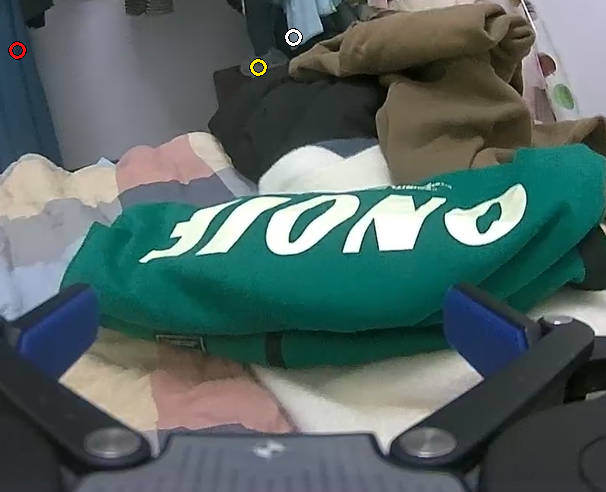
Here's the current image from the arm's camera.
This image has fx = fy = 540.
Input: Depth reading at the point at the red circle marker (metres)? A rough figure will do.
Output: 2.2 m
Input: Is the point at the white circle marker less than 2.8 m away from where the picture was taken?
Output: yep
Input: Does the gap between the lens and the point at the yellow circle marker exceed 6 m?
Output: nope
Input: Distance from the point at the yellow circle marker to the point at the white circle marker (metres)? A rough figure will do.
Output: 0.6 m
